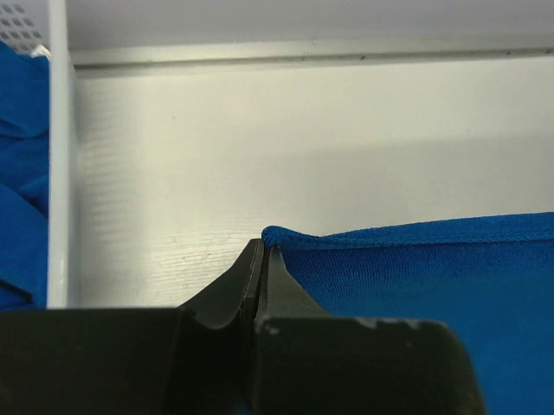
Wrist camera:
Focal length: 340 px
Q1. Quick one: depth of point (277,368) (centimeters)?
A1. 3 cm

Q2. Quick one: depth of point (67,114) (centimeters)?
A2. 28 cm

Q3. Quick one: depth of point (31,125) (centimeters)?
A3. 32 cm

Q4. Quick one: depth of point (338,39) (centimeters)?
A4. 43 cm

